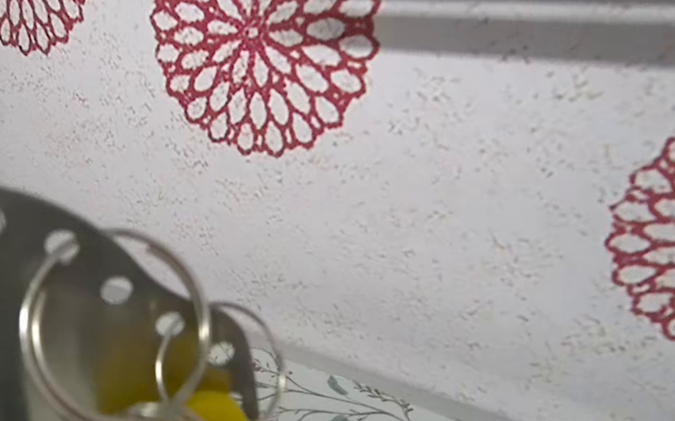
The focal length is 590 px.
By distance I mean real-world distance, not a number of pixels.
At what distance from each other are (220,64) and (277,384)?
0.269 meters

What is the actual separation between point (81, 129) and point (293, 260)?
0.269 meters

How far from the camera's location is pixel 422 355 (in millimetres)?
575

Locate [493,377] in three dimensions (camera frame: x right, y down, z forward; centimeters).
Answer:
(12.3, 13.5, 56.2)

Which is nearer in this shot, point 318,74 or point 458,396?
point 318,74

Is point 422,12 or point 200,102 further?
point 200,102

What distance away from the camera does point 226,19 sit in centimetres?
51.4

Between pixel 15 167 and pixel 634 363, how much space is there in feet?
2.093

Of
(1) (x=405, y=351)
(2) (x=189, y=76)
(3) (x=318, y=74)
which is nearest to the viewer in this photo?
(3) (x=318, y=74)

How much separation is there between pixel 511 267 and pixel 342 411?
6.81 inches

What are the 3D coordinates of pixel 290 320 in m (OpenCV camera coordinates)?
(-0.051, 0.105, 0.606)

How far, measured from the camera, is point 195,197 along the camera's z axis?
58.9cm

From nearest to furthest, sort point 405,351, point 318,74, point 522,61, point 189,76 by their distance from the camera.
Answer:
1. point 522,61
2. point 318,74
3. point 189,76
4. point 405,351

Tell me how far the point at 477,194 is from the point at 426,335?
133mm

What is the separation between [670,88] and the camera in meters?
0.451

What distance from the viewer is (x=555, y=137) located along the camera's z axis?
480 mm

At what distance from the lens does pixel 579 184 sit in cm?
48.8

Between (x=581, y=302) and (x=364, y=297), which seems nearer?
(x=581, y=302)

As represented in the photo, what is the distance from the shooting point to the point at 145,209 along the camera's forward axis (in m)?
0.615

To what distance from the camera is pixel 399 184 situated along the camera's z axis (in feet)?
1.724

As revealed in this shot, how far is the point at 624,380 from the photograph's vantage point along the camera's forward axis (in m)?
0.531

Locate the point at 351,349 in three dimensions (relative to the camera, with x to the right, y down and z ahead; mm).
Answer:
(8, 126, 594)

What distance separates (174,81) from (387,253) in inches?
9.73
